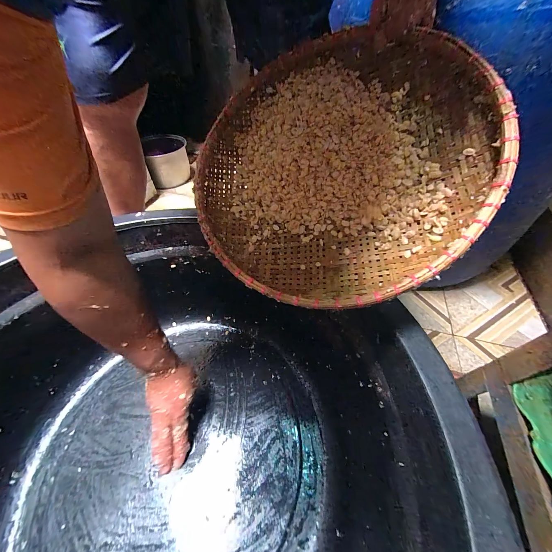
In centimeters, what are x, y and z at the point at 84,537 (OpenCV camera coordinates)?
(-27.6, 37.6, 34.7)

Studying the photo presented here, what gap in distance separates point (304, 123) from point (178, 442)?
52.6cm

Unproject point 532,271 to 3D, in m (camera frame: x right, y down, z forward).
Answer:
(0.722, -0.015, 0.679)

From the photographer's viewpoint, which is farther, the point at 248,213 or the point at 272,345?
the point at 272,345

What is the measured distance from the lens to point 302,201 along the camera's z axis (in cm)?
33.6

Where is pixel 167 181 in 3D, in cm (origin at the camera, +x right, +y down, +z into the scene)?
(-45.6, -39.4, 99.8)

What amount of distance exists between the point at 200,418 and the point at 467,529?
15.81 inches

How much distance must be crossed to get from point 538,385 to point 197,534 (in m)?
0.494

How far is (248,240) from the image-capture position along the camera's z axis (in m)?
0.351

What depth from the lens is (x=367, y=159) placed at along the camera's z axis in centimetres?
31.6

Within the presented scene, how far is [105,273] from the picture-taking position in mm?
269

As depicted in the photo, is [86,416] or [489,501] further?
[86,416]

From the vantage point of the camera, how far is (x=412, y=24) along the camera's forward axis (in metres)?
0.273

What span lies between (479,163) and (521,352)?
252 millimetres

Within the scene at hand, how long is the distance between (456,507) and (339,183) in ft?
1.111

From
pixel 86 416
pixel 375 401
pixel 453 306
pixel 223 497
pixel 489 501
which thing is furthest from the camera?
pixel 453 306

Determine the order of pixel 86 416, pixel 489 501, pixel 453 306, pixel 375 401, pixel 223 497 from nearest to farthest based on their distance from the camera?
pixel 489 501 → pixel 375 401 → pixel 223 497 → pixel 86 416 → pixel 453 306

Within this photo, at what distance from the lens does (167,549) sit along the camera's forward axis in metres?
0.338

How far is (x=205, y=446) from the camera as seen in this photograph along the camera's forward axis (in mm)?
422

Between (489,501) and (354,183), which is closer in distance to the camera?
(489,501)

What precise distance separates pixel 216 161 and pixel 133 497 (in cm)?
53.6

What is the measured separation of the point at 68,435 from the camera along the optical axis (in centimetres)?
43.2

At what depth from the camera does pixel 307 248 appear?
0.334 meters
